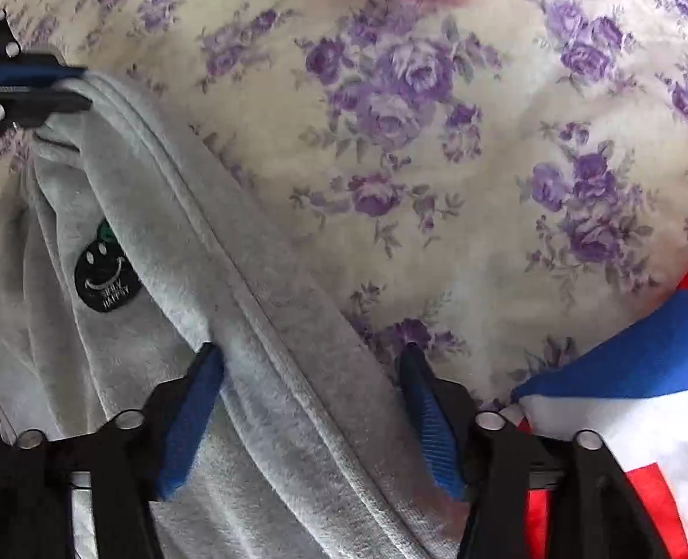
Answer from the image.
pixel (312,173) depth estimate ... 0.134m
sensor-to-pixel (234,45) distance ... 0.140m
viewer distance to pixel (10,259) ... 0.160m
straight-line distance pixel (204,463) to pixel (234,45) ... 0.184m
pixel (340,32) depth estimate ... 0.123m
measured depth of pixel (397,160) ... 0.126m
depth of pixel (204,463) ... 0.120m
